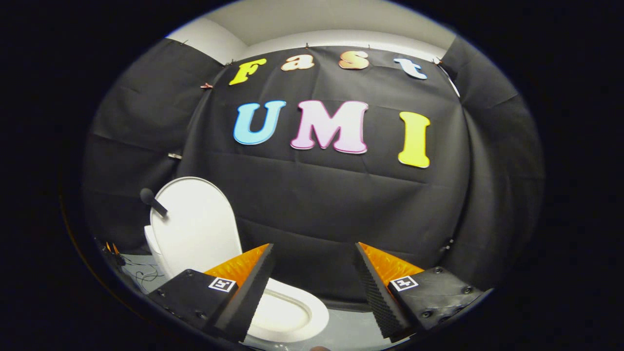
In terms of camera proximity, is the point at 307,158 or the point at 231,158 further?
the point at 231,158

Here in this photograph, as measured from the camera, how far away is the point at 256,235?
776mm

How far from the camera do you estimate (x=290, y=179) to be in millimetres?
761

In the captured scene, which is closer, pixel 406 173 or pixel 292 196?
pixel 406 173

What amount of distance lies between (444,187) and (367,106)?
0.600m

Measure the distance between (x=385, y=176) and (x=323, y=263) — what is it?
0.548 m

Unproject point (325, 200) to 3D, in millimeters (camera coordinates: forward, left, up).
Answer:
(710, -42, -96)

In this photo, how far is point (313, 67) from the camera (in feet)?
2.707

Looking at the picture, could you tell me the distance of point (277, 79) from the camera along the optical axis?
0.879 meters

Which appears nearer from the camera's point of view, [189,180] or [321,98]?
[189,180]

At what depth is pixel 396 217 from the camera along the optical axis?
62.2 cm

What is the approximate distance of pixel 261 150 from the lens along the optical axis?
32.35 inches

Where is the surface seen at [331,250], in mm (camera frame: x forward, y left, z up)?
(678, -73, -365)

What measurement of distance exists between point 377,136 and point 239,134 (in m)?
0.796

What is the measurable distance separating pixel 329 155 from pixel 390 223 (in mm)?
449

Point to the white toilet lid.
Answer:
(195, 224)

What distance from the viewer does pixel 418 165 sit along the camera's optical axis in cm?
61.9

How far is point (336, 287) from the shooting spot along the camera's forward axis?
654 mm
